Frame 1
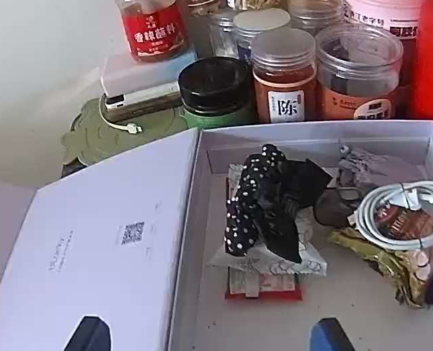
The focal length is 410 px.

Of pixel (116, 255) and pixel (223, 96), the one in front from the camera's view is pixel (116, 255).
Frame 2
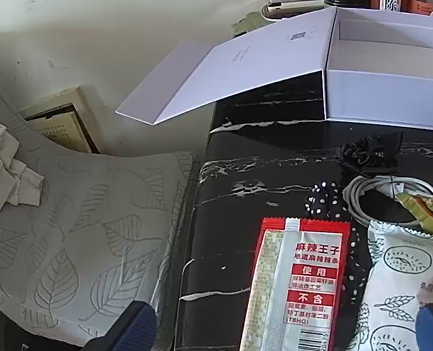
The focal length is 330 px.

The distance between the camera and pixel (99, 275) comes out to 609 millimetres.
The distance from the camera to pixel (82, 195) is 764 millimetres.
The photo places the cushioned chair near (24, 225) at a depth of 668 millimetres.
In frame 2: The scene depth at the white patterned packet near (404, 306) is 140 millimetres.
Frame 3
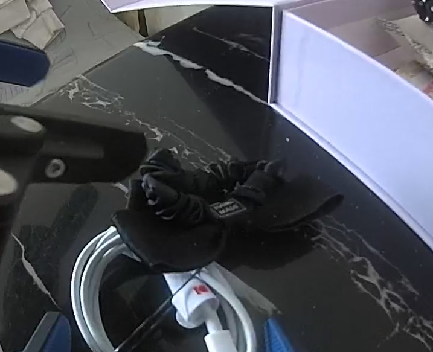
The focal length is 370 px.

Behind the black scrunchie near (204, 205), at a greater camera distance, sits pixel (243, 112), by 76 millimetres.
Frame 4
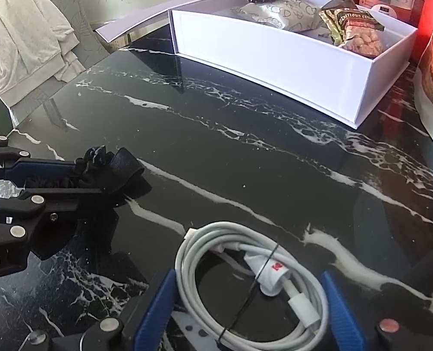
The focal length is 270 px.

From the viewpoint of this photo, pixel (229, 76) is 249 millimetres away.
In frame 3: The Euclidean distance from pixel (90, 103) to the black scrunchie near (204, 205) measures 123 millimetres.
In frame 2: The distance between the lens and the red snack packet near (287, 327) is 173 millimetres.
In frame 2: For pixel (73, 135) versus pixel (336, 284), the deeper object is pixel (73, 135).
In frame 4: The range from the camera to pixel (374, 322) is 66 millimetres.
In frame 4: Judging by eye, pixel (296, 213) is 144 millimetres from the camera.
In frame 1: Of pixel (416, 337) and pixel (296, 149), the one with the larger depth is pixel (296, 149).
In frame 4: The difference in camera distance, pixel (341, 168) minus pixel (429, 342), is 112 millimetres.
